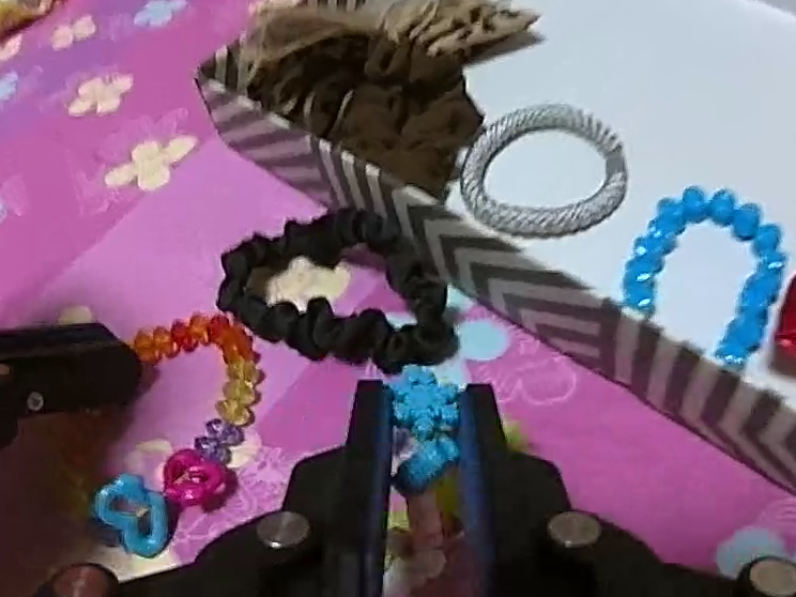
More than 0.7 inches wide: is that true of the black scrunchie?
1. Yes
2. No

1

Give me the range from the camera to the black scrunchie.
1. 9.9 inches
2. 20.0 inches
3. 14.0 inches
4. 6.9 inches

4

